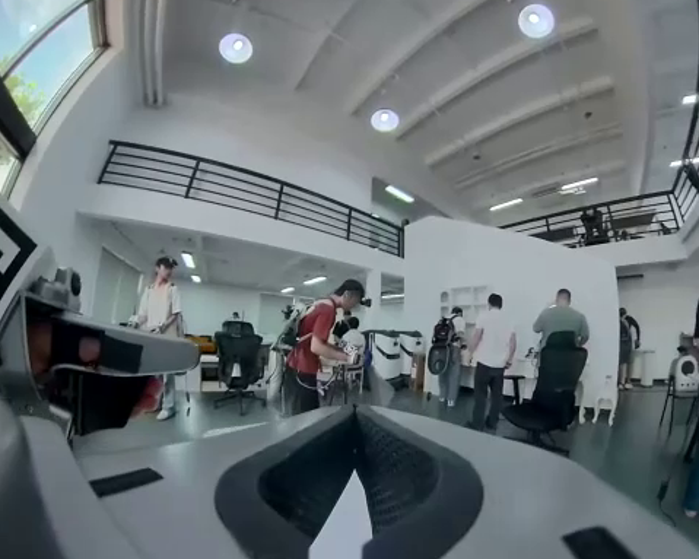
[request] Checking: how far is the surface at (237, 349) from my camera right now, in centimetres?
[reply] 208.0
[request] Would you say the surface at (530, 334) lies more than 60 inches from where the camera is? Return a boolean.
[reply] true
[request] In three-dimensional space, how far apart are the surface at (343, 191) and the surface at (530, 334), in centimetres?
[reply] 422.3
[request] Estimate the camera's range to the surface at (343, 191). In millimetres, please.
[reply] 4519
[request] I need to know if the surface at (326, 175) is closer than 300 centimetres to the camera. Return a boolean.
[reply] false
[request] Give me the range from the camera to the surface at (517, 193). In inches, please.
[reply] 217.3
